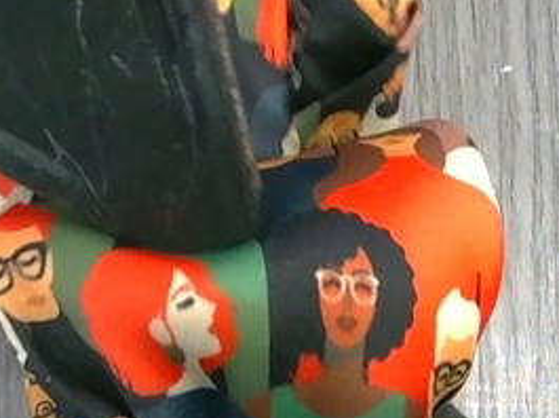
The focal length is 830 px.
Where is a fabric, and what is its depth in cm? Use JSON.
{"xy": [260, 381], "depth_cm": 9.0}
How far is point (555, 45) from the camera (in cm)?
16.4
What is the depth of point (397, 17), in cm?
12.6
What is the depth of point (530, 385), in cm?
15.7
